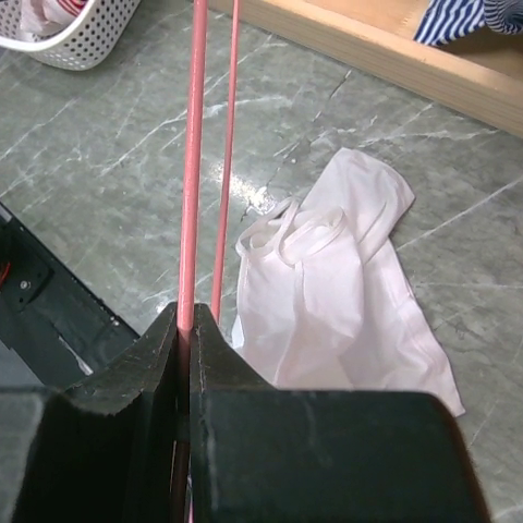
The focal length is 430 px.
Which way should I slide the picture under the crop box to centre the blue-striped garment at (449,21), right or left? left
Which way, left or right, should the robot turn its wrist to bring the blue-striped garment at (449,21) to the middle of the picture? right
